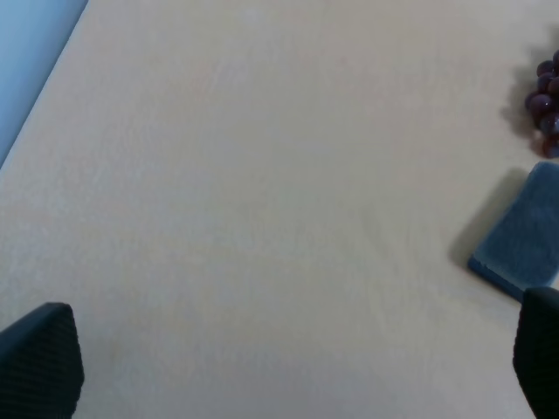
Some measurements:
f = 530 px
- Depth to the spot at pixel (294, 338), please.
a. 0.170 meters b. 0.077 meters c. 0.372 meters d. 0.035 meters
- c
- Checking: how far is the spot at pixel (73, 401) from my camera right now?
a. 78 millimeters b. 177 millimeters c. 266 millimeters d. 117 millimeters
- d
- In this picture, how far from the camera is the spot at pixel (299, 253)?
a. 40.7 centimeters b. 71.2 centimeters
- a
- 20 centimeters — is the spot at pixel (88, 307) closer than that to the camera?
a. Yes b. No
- b
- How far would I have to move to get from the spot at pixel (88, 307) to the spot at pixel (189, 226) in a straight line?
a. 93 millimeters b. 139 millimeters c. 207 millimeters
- a
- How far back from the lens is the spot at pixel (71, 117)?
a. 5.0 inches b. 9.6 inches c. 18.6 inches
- c
